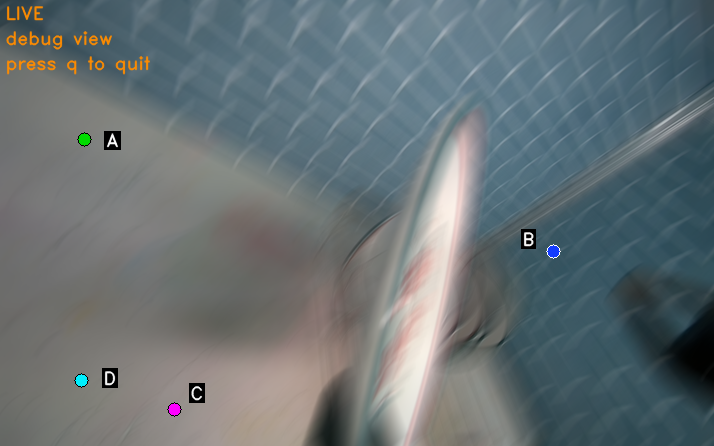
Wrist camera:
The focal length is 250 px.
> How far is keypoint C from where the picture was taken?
approximately 237 millimetres
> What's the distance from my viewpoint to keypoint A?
approximately 320 millimetres
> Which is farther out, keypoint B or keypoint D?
keypoint B
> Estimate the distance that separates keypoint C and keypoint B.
approximately 892 millimetres
